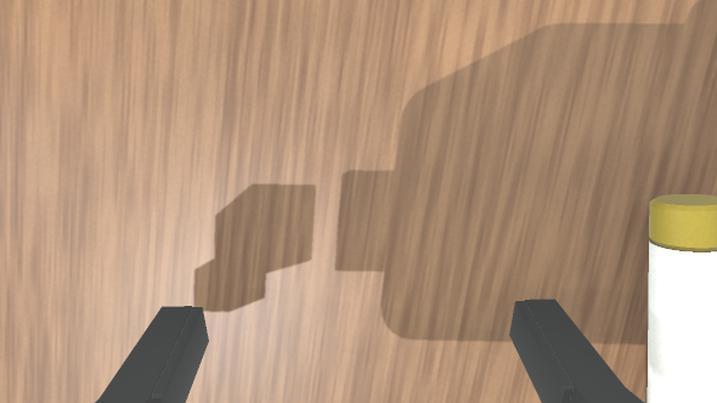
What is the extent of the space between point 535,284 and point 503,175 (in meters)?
0.030

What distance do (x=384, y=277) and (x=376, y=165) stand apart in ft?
0.097

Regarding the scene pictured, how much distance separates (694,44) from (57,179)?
16.0 cm

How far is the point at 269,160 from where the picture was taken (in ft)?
0.370

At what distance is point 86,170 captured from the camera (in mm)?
114

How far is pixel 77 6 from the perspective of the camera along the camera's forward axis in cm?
10.7

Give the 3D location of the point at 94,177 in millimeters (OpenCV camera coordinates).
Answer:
(-68, -6, 114)

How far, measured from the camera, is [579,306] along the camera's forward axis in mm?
118

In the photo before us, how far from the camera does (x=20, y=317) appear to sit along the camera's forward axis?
122 millimetres

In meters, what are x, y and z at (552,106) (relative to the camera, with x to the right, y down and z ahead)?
(0.047, -0.023, 0.109)

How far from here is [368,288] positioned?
118 mm

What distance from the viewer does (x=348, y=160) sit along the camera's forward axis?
11.2cm

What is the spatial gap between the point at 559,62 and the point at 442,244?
5.2cm

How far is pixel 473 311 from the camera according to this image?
11.9 cm
